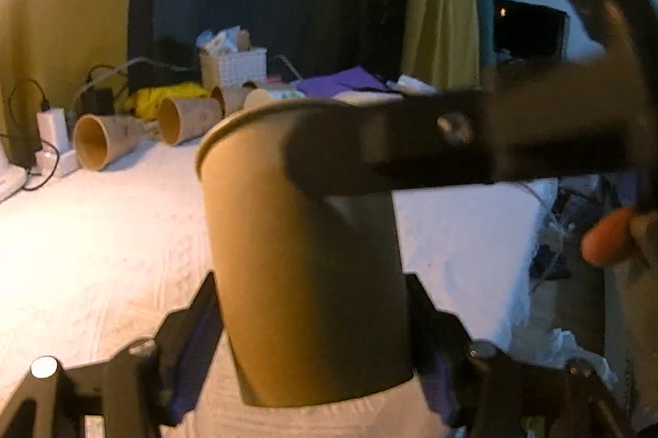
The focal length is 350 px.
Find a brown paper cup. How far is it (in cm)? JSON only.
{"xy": [307, 275], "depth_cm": 8.1}
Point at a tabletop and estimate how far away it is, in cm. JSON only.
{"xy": [25, 281], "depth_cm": 21.5}
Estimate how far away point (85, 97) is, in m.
0.436
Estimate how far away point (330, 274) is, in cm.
8.1
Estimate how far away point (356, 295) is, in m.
0.081
